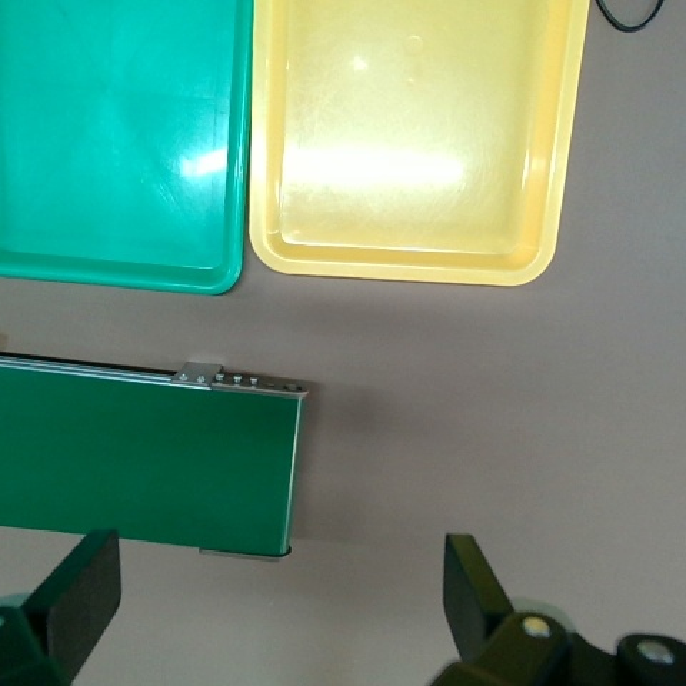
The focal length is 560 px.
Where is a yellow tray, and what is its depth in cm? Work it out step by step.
Pixel: (413, 120)
Endpoints: (253, 135), (569, 143)
Size in the image = sqrt((569 - 253)^2 + (143 - 135)^2) = 316 px
Real size ≈ 26.3 cm
Depth = focal length * real size / size in the image = 560 * 26.3 / 316 = 46.6 cm
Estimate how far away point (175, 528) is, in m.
0.492
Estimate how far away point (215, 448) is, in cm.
47.6
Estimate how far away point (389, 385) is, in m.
0.531
